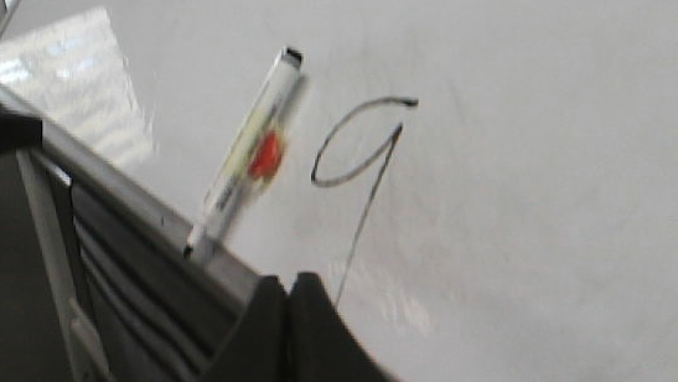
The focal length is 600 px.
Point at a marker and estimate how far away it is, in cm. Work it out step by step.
Pixel: (285, 72)
Opposite edges: (191, 253), (296, 51)
Size in the image = √((296 − 191)² + (253 − 51)²) = 228 px
Real size ≈ 14.8 cm
Depth = focal length × real size ÷ size in the image = 600 × 14.8 ÷ 228 = 38.9 cm
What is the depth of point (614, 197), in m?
0.24
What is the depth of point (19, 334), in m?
1.23
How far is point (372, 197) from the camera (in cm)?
32.2
